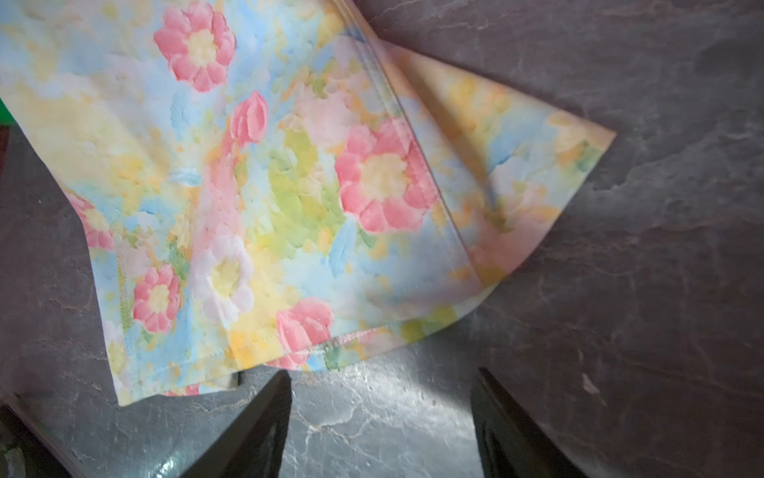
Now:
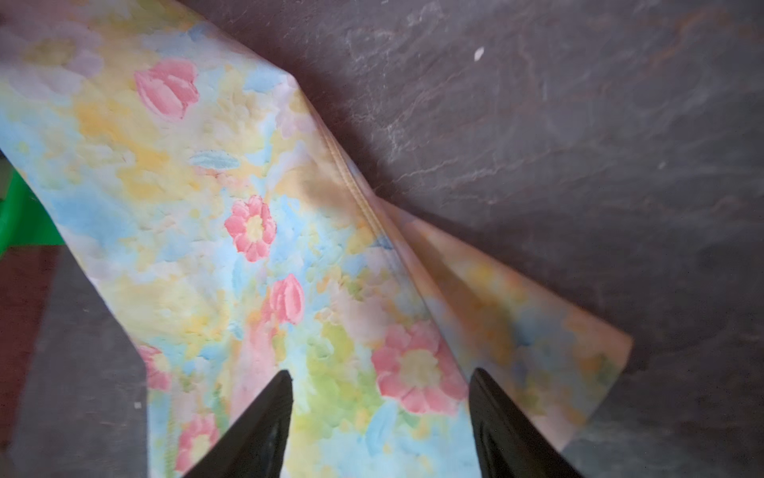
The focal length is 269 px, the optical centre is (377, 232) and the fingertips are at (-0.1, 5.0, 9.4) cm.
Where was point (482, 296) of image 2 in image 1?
[463, 119]
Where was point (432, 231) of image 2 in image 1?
[413, 55]
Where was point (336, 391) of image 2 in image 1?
[299, 208]
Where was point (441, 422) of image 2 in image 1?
[401, 239]
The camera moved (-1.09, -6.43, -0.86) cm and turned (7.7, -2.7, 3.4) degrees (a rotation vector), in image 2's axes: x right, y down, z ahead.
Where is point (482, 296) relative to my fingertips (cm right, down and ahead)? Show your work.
In image 1: (463, 119)
Lens distortion: small
With the camera's turn undone = (463, 119) rotated by (-7.7, 2.7, -3.4) degrees = (467, 153)
Disparity in y = 153 - 296 = -143 px
Pixels from centre = 153 - 232 = -79 px
Depth = (focal length * move down - pixels from centre * move ahead) / disparity = (269 * (-6.43) - (-79) * (-0.86)) / (-143) = (-1729.67 - 67.94) / (-143) = -1797.61 / (-143) = 12.6 cm
Right of the camera ~ 5.0 cm
Down from the camera ~ 2.8 cm
From the fingertips = (right, down, depth) - fingertips = (5.0, 2.8, 12.6) - (-0.1, 5.0, 9.4) = (5.1, -2.2, 3.2) cm
Would closing now pinch that exact spot? no
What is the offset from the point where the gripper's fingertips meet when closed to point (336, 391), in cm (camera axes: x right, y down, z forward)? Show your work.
In image 1: (299, 208)
Lens distortion: small, but non-square pixels can throw off triangulation
Depth by eye ~ 15.4 cm
Right of the camera ~ -2.4 cm
Down from the camera ~ 8.5 cm
From the fingertips = (right, down, depth) - fingertips = (-2.4, 8.5, 15.4) - (-0.1, 5.0, 9.4) = (-2.3, 3.5, 6.0) cm
Would closing now pinch that exact spot? no
